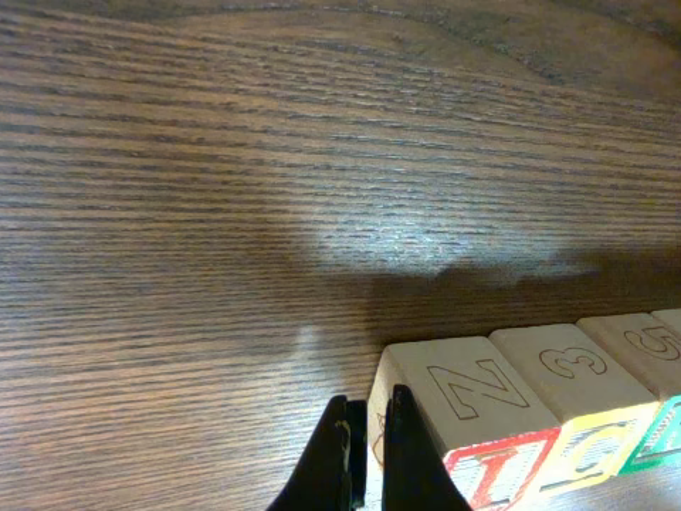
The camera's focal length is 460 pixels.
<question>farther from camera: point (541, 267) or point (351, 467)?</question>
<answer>point (541, 267)</answer>
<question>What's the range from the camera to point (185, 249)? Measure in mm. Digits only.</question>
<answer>84</answer>
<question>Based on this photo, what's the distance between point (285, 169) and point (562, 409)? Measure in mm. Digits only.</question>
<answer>77</answer>
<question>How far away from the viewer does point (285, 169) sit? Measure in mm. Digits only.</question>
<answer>82</answer>
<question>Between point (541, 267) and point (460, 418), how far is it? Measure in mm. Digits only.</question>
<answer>45</answer>
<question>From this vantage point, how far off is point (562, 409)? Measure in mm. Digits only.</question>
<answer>97</answer>
